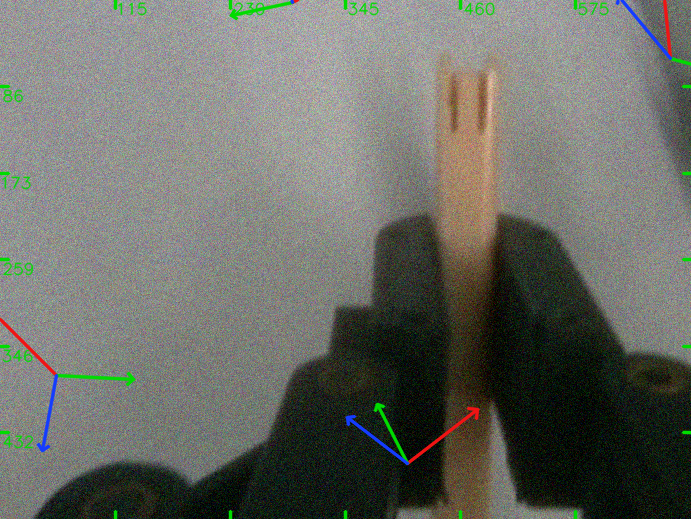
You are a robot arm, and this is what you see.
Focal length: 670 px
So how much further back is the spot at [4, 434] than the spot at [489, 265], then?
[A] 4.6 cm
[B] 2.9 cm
[A] 4.6 cm
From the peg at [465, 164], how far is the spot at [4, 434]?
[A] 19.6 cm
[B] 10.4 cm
[B] 10.4 cm
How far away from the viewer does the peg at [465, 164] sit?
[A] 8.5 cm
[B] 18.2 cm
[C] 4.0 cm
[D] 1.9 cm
[A] 8.5 cm
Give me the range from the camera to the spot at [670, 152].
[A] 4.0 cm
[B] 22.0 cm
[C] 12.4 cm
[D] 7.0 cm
[C] 12.4 cm
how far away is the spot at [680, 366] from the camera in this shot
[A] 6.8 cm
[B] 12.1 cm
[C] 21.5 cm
[A] 6.8 cm
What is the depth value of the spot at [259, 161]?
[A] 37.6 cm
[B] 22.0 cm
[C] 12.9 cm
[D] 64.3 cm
[C] 12.9 cm
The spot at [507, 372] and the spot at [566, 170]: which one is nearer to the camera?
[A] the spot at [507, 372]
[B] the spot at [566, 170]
[A] the spot at [507, 372]
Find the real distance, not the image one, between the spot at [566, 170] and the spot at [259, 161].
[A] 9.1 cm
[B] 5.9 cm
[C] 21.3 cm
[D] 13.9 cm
[B] 5.9 cm
